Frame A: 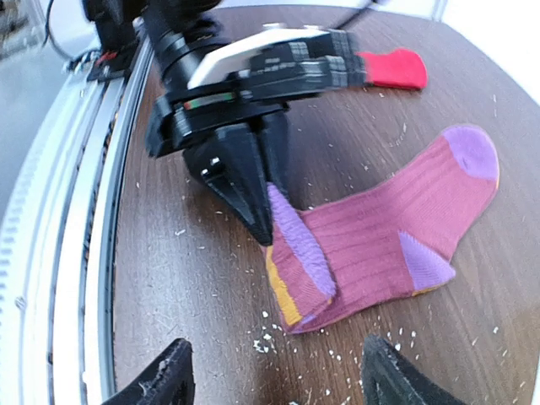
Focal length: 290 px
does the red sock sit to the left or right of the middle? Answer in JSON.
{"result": "right"}
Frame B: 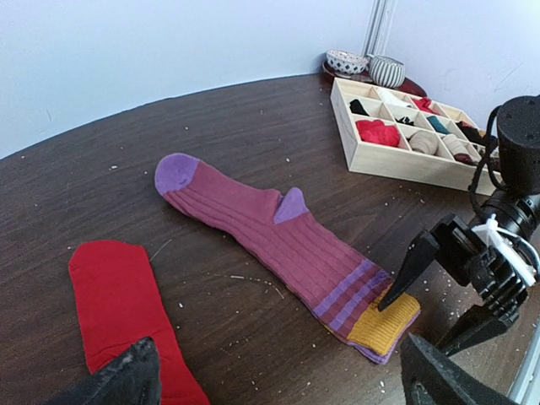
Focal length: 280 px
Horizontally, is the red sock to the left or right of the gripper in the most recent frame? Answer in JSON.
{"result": "left"}
